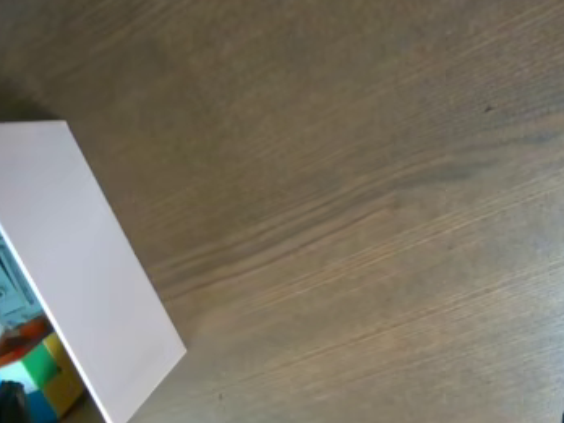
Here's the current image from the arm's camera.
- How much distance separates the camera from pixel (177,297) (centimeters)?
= 37.7
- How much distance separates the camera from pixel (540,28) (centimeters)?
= 29.8
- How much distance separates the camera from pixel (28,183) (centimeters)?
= 30.7
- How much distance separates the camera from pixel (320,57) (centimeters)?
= 32.6
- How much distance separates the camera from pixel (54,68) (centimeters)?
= 36.5
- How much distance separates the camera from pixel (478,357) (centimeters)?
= 33.9
